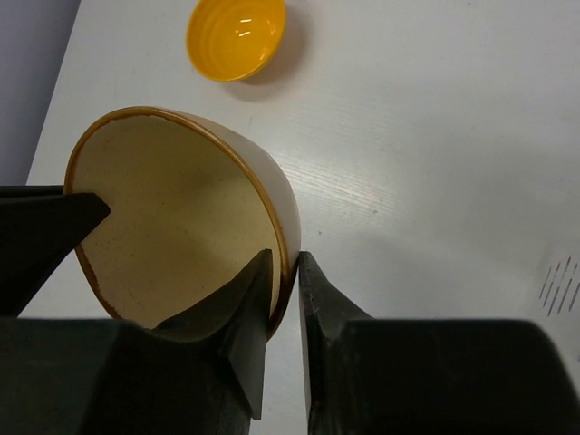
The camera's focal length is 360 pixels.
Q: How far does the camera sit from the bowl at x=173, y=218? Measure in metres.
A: 0.187 m
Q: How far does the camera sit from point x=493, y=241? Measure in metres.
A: 0.332 m
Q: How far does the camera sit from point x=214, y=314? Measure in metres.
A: 0.082 m
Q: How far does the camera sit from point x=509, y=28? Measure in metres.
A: 0.342 m
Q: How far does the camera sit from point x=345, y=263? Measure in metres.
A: 0.379 m
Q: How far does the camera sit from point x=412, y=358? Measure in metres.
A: 0.032 m
